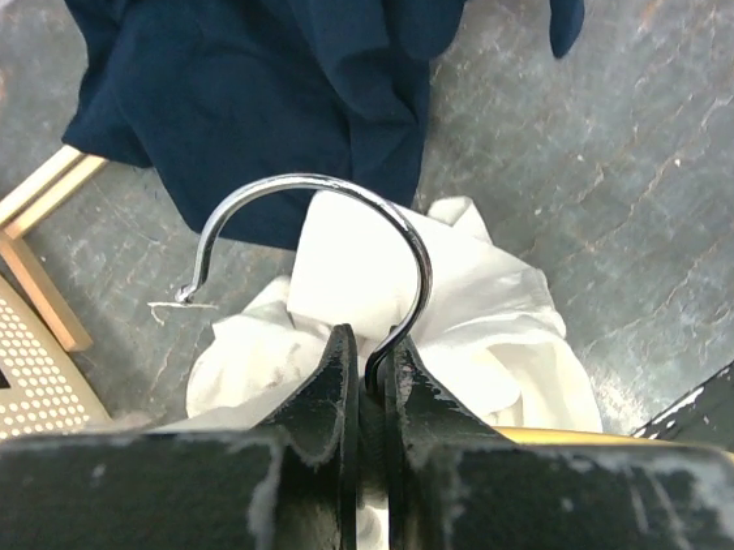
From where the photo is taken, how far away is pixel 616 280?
413 mm

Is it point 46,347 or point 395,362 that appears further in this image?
point 46,347

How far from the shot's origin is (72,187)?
493mm

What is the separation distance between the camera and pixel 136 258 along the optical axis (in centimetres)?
48.5

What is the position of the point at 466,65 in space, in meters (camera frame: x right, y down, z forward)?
(0.090, -0.190, 0.457)

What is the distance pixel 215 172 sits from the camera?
1.484 feet

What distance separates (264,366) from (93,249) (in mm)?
224

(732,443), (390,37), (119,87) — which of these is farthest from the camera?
(119,87)

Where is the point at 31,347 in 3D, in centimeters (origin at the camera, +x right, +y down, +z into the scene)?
(-28.5, 6.2, 43.8)

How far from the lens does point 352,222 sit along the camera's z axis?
41.7 centimetres

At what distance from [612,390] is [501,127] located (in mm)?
241

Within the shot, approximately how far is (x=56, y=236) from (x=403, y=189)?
34.4 cm

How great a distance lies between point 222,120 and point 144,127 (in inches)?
2.49

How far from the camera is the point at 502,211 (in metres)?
0.435

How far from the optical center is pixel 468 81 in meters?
0.455

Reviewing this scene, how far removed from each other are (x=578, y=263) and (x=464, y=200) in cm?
10.9

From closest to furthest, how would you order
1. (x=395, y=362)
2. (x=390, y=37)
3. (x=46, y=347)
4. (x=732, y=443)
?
(x=395, y=362), (x=390, y=37), (x=732, y=443), (x=46, y=347)

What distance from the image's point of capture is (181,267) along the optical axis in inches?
18.75

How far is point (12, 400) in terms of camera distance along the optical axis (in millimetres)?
376

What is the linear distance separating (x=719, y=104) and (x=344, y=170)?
0.324m

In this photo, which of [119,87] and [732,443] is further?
[119,87]

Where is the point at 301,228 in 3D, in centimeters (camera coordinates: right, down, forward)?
(-5.8, -4.1, 45.7)

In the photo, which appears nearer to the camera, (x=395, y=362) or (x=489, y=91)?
(x=395, y=362)
